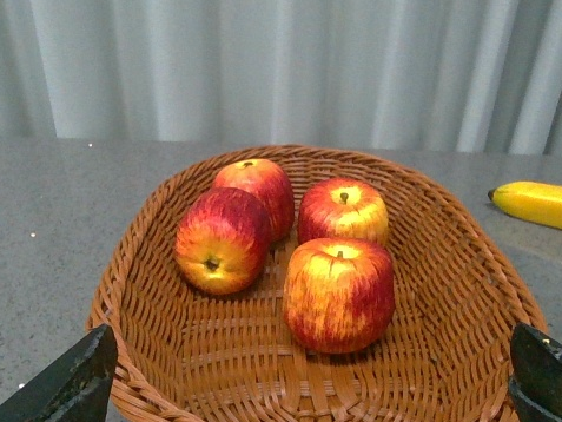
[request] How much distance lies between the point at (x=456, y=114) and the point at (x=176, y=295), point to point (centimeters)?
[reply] Close to 50.9 cm.
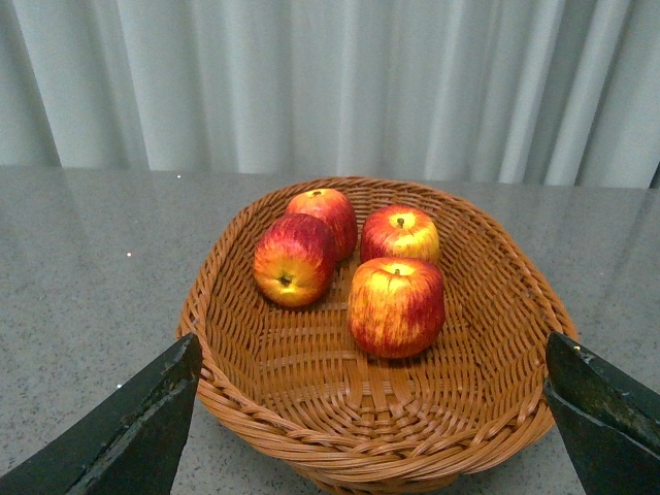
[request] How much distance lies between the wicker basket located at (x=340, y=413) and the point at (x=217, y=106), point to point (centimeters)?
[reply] Close to 54.8 cm.
